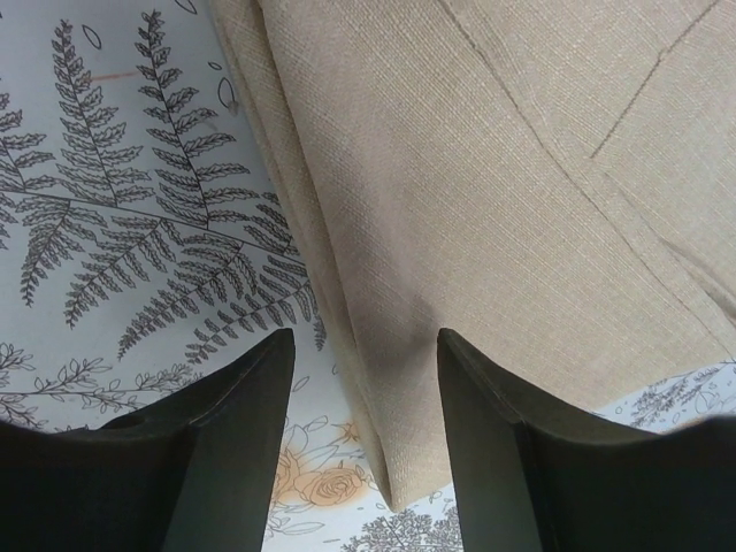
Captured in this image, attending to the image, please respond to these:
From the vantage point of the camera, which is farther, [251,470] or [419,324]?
[419,324]

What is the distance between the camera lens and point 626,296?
19.3 centimetres

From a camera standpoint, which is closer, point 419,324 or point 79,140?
point 79,140

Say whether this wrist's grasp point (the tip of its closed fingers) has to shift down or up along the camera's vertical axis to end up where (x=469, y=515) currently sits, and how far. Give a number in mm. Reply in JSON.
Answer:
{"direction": "down", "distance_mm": 36}

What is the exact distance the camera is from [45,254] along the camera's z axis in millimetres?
126

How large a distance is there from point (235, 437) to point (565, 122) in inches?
5.36

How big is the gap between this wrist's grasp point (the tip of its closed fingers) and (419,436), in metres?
0.050

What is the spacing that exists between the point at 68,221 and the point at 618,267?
0.196 m

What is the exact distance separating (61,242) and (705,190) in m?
0.235

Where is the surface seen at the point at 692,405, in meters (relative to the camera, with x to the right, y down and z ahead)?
(0.202, 0.077, 0.278)

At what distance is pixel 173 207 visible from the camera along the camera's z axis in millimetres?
130

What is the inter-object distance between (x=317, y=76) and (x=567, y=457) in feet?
0.317

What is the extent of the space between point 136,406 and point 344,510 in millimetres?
119

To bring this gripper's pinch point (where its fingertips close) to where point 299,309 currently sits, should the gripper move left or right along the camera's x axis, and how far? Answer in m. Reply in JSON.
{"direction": "left", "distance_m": 0.023}

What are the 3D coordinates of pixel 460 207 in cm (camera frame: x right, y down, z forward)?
(3.0, -2.4, 14.9)

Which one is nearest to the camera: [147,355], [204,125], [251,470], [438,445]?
[251,470]

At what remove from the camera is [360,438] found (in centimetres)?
19.5

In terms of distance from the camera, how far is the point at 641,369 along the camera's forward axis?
0.215 m

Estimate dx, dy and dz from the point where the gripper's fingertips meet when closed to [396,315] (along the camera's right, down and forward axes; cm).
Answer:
(1.0, -0.8, -0.5)

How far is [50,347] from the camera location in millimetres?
139

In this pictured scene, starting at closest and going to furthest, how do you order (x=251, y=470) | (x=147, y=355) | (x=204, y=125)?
(x=251, y=470) < (x=204, y=125) < (x=147, y=355)

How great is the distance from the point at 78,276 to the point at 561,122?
0.157 meters

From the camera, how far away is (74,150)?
116 millimetres

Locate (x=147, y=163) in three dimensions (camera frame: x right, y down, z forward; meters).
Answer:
(-0.060, -0.032, 0.122)

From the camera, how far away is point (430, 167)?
0.455 ft

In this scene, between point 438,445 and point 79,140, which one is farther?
point 438,445

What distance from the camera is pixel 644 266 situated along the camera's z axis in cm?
18.8
